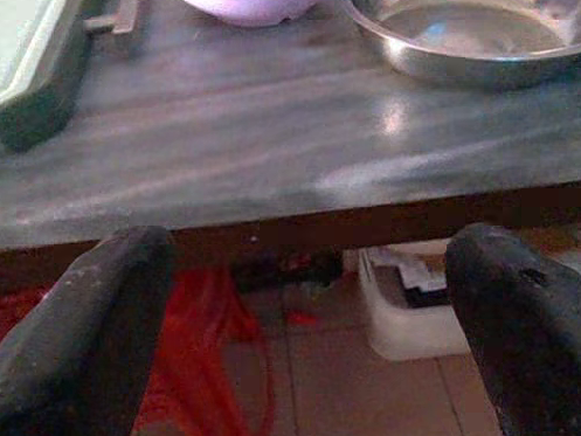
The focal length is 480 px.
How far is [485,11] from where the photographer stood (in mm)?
282

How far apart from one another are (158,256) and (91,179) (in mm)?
134

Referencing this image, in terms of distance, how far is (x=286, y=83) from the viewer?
246mm

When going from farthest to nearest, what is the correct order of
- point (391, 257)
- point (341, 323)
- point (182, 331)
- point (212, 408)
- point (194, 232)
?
point (341, 323)
point (391, 257)
point (212, 408)
point (182, 331)
point (194, 232)

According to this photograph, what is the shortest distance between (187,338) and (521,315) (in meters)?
0.405

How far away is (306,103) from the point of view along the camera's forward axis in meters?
0.234

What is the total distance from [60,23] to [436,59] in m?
0.203

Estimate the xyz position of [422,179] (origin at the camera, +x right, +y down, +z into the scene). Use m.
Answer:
(0.055, -0.016, 0.200)

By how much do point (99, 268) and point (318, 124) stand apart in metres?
0.163

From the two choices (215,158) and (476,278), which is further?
(215,158)

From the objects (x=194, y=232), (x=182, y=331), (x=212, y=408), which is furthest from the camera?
(x=212, y=408)

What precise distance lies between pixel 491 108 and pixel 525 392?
18.3cm

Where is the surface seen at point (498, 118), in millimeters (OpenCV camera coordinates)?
(96, -46, 219)

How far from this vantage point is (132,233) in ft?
0.293

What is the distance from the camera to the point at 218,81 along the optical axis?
0.821ft

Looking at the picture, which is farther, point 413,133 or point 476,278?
point 413,133

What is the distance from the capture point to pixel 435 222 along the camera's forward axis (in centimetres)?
21.8

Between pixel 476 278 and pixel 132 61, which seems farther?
pixel 132 61

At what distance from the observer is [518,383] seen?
7.3 cm

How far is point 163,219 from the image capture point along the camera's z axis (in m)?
0.196

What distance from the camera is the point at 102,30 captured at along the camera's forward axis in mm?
277

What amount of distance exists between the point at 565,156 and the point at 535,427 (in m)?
0.168

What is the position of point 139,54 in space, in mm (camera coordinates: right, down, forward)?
(-88, -95, 272)
